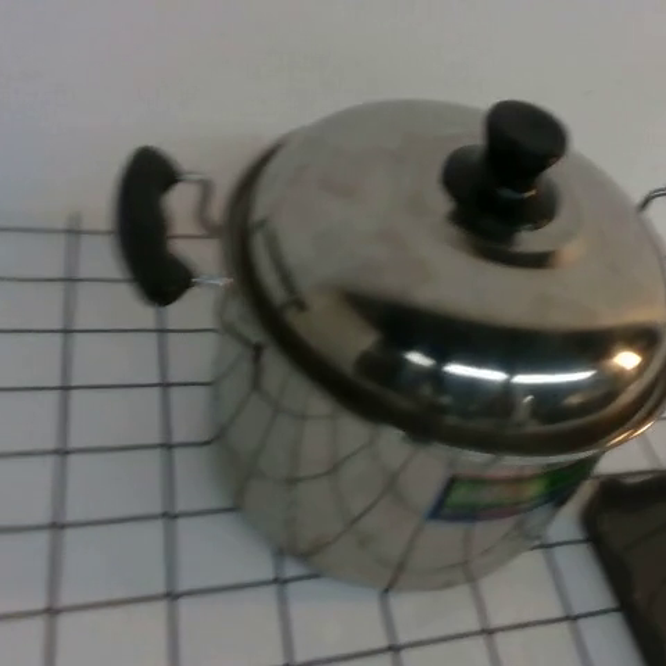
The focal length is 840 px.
The matt black plastic knob less wide than 3in?
yes
